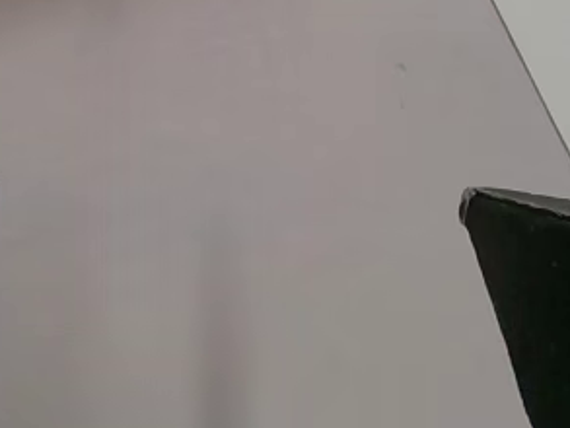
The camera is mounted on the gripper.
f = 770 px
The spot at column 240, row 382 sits 0.208 m from the camera.
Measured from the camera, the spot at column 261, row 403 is 0.210 m away.
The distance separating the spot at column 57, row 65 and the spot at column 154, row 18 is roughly 0.037 m.
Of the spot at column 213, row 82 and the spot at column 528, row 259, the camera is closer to the spot at column 528, row 259.
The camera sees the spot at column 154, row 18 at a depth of 0.223 m.
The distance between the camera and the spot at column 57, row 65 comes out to 0.200 m.
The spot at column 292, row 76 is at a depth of 0.250 m.
